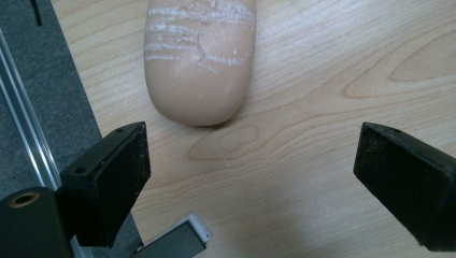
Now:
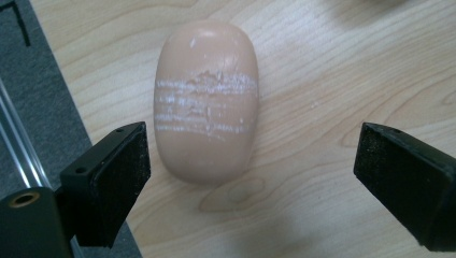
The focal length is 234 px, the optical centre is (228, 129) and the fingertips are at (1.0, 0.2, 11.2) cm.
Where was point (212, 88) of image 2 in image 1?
[205, 15]
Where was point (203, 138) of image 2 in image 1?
[193, 68]
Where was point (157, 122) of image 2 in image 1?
[147, 52]
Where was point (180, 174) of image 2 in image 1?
[169, 112]
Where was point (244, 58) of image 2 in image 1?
out of view
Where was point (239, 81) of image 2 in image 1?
[234, 9]
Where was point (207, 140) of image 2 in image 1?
[197, 70]
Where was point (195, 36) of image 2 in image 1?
out of view
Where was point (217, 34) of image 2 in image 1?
out of view
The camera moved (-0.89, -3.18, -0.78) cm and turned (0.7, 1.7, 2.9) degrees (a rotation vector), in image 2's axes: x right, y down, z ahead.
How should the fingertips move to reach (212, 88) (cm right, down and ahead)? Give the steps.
Match in image 1: (205, 15)
Lens distortion: small
Corrected for the turn = (205, 15) rotated by (-0.7, -1.7, -2.9) degrees = (192, 20)
Parallax in y = 20 - 88 = -68 px
Pixels from centre = 20 - 129 = -109 px
Depth = (focal length × move down - pixels from centre × move ahead) / parallax = (234 × (-3.18) - (-109) × (-0.78)) / (-68) = (-744.12 - 85.02) / (-68) = -829.14 / (-68) = 12.2 cm
Right of the camera = (x - centre x) × depth / focal length = (212 - 228) × 12.2 / 234 = -0.8 cm
Down from the camera = (y - centre y) × depth / focal length = (88 - 129) × 12.2 / 234 = -2.1 cm
From the fingertips = (right, down, depth) - fingertips = (-0.8, -2.1, 12.2) - (1.0, 0.2, 11.2) = (-1.8, -2.3, 1.0) cm
Between the fingers? no
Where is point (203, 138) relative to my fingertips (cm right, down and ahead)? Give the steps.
Match in image 1: (193, 68)
Lens distortion: small
Corrected for the turn = (193, 68) rotated by (-0.7, -1.7, -2.9) degrees = (183, 73)
Parallax in y = 73 - 138 = -65 px
Pixels from centre = 73 - 129 = -56 px
Depth = (focal length × move down - pixels from centre × move ahead) / parallax = (234 × (-3.18) - (-56) × (-0.78)) / (-65) = (-744.12 - 43.68) / (-65) = -787.8 / (-65) = 12.1 cm
Right of the camera = (x - centre x) × depth / focal length = (203 - 228) × 12.1 / 234 = -1.3 cm
Down from the camera = (y - centre y) × depth / focal length = (138 - 129) × 12.1 / 234 = 0.5 cm
From the fingertips = (right, down, depth) - fingertips = (-1.3, 0.5, 12.1) - (1.0, 0.2, 11.2) = (-2.3, 0.3, 0.9) cm
Between the fingers? maybe
